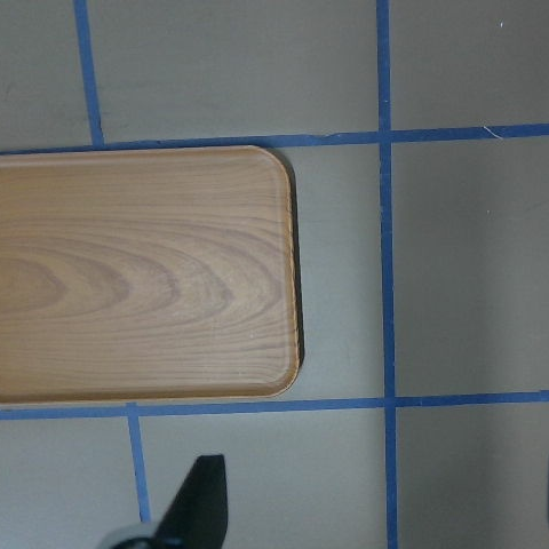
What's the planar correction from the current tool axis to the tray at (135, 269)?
left by 19.9 cm, up by 2.8 cm

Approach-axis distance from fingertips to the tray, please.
31.4 cm

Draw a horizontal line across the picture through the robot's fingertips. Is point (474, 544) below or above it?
below

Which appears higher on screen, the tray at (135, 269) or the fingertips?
the tray at (135, 269)

